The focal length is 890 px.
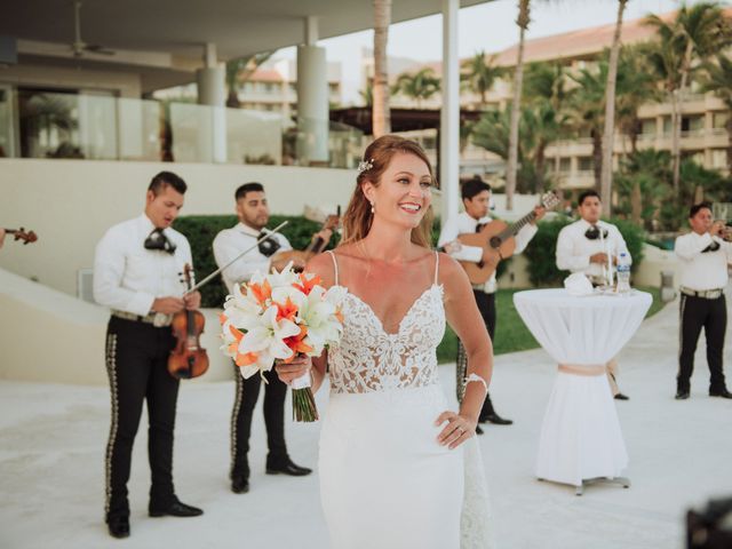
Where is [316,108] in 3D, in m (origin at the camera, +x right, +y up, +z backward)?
(-1.19, 3.99, -21.41)

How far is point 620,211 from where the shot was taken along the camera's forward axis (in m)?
46.6

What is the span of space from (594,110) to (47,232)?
41151mm

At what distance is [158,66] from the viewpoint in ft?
83.5

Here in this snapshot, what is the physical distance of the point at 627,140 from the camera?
235 feet

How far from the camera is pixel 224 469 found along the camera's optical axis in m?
6.92

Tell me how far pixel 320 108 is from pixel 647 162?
33815 mm

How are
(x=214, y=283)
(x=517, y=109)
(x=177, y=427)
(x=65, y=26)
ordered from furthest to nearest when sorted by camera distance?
(x=517, y=109), (x=65, y=26), (x=214, y=283), (x=177, y=427)

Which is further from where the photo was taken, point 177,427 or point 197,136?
point 197,136

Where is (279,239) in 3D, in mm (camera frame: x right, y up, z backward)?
(-666, 269, -6887)

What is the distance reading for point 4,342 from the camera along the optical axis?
10680 mm

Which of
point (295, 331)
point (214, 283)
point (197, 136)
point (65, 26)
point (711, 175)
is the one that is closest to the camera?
point (295, 331)

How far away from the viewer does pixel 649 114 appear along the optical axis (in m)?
68.6

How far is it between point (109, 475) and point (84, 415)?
11.3 ft

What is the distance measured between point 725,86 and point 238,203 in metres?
48.0

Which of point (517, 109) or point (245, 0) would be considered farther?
point (517, 109)

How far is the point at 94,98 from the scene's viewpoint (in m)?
16.2

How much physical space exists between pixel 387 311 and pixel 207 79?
21.4 m

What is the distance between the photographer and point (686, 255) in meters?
9.23

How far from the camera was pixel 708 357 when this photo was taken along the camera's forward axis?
956 cm

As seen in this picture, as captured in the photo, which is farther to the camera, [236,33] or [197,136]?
[236,33]

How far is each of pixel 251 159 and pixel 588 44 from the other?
60210mm

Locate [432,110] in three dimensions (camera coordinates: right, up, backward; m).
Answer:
(1.95, 4.79, -26.06)
